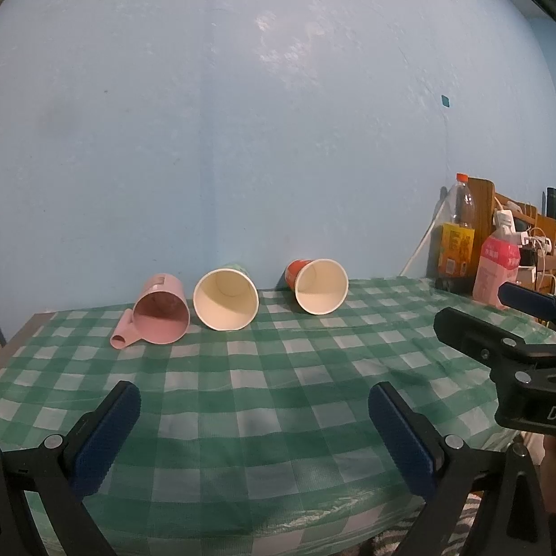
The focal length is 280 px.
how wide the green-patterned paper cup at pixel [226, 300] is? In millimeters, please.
My estimate is 87 millimeters.

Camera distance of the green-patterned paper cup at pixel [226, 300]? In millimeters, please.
Close to 405 millimeters.

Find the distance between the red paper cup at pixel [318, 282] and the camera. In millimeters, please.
Roughly 463 millimeters from the viewpoint.

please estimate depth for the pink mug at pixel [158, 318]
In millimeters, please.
Looks like 387 millimeters.

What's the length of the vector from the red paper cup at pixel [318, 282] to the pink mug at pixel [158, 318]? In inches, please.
That's roughly 10.5 inches.

